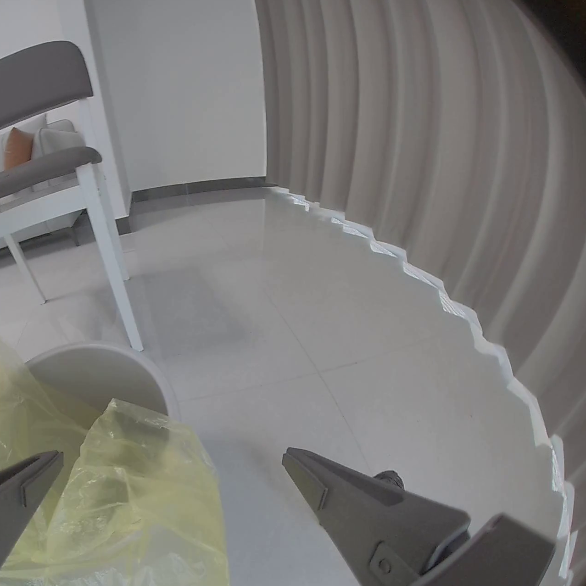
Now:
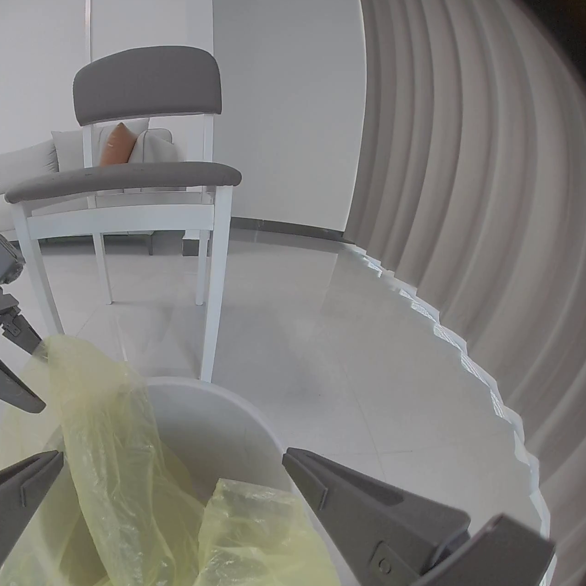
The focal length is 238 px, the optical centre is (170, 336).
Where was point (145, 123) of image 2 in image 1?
[41, 120]
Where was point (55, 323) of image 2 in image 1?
out of view
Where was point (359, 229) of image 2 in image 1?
[278, 170]
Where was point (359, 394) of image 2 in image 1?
[292, 322]
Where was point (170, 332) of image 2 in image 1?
[102, 312]
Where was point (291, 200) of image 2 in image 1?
[206, 158]
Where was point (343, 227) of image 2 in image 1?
[263, 172]
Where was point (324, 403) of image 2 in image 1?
[257, 339]
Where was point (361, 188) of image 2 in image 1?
[274, 130]
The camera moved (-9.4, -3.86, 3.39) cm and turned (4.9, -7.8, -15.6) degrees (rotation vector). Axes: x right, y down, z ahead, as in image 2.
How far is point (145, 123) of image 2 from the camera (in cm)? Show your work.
Same point in image 1: (41, 120)
Lens distortion: too large to triangulate
Depth ≈ 126.2 cm
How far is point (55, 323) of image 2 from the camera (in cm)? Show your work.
Same point in image 1: out of view, so can't triangulate
Depth ≈ 48.0 cm
